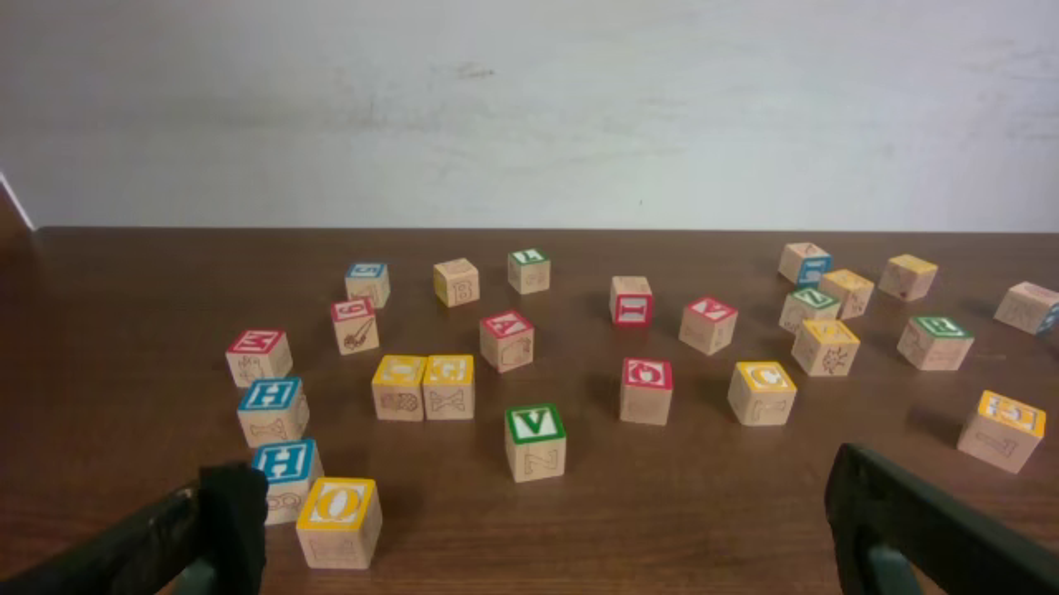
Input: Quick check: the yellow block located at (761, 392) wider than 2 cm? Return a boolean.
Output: True
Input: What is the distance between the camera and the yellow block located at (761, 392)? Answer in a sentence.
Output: The yellow block located at (761, 392) lies at roughly 33.9 cm from the camera.
